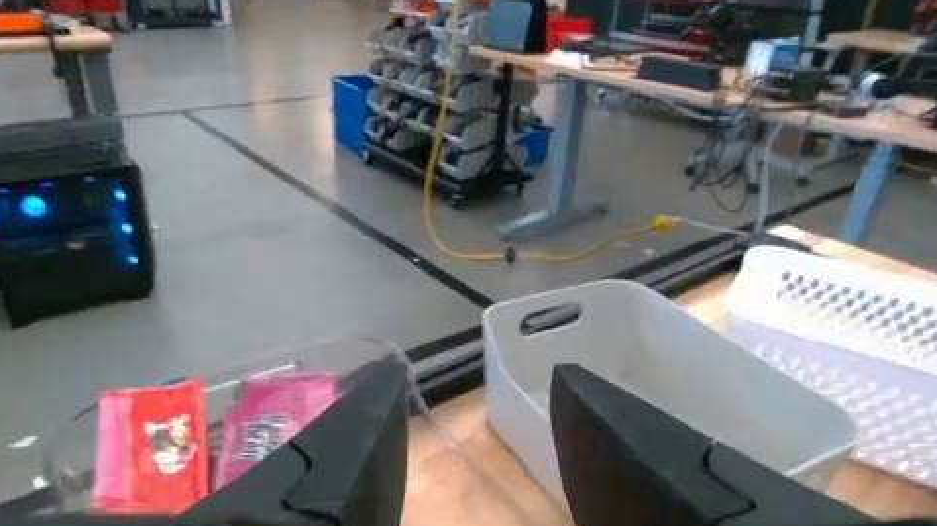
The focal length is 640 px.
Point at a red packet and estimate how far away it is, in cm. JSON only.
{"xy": [152, 479], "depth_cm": 22.6}
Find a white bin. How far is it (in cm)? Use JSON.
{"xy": [631, 338], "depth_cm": 47.9}
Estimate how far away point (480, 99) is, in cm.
302.6
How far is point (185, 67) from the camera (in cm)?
542.7
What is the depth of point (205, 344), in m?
2.052
